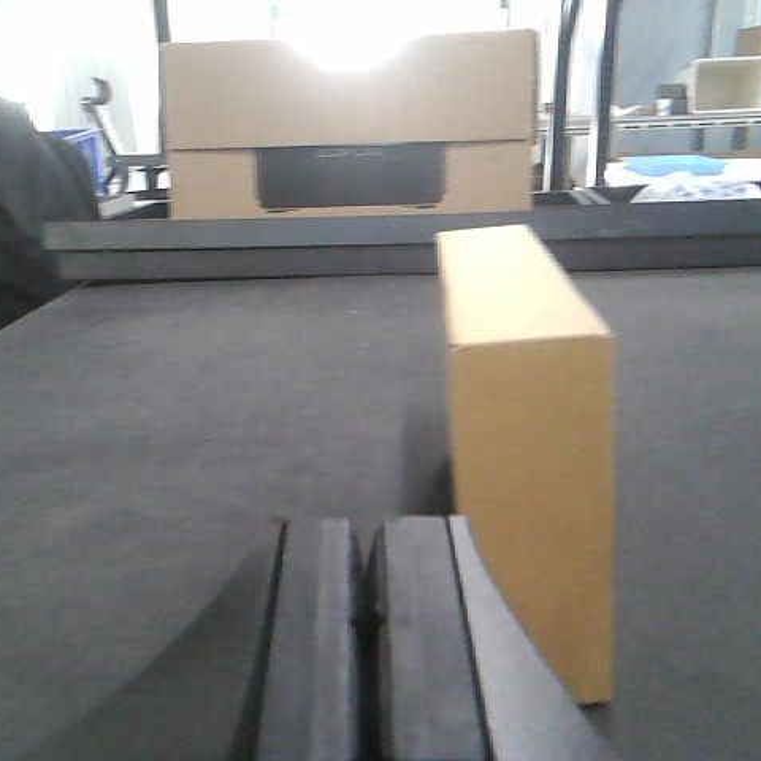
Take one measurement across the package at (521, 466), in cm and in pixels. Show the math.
Actual size ~ 5.2 cm
Edges: (454, 471), (612, 460)
Size in pixels = sqrt((612 - 454)**2 + (471 - 460)**2) = 158 px
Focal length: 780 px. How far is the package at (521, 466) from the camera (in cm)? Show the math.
Distance = focal length * actual size / size in pixels = 780 * 5.2 / 158 = 25.7 cm
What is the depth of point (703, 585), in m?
0.369
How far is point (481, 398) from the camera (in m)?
0.252
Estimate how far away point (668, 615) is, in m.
0.350
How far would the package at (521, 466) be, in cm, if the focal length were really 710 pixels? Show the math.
Distance = focal length * actual size / size in pixels = 710 * 5.2 / 158 = 23.4 cm
